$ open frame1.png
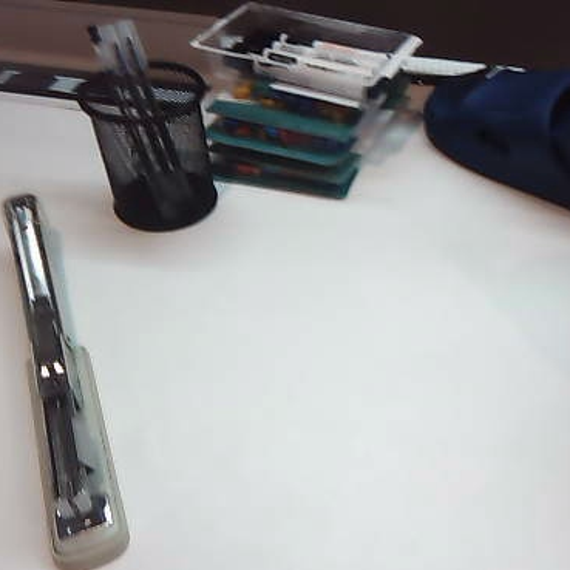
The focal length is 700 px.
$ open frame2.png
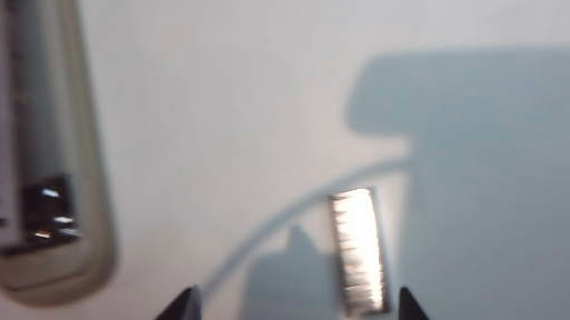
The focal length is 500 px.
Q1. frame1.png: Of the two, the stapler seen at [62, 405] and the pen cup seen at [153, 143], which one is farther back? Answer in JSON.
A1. {"estimate": "pen cup"}

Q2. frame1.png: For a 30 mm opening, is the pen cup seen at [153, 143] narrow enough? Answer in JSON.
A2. {"estimate": false}

